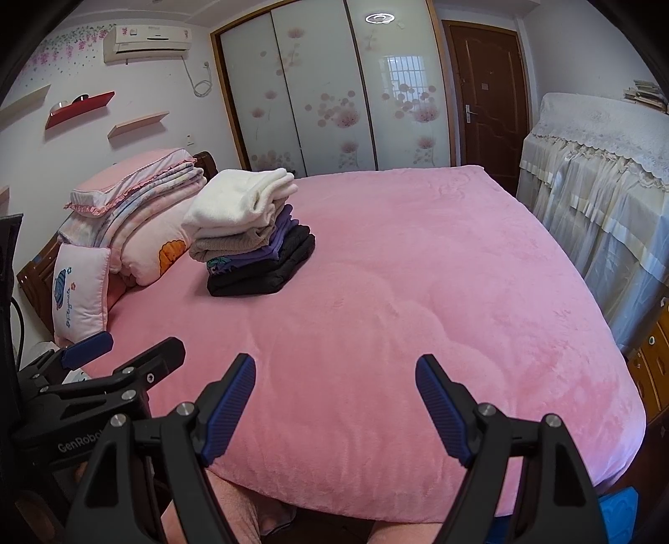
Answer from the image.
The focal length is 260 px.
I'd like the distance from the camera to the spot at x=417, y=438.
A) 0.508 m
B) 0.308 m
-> B
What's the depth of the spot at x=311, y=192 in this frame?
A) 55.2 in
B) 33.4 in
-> A
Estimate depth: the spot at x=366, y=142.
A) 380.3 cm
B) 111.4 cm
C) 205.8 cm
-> C
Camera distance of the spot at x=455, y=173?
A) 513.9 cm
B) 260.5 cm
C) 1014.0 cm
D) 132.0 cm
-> D
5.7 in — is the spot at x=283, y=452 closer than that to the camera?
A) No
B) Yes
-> A
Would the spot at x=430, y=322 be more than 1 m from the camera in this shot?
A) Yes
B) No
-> B
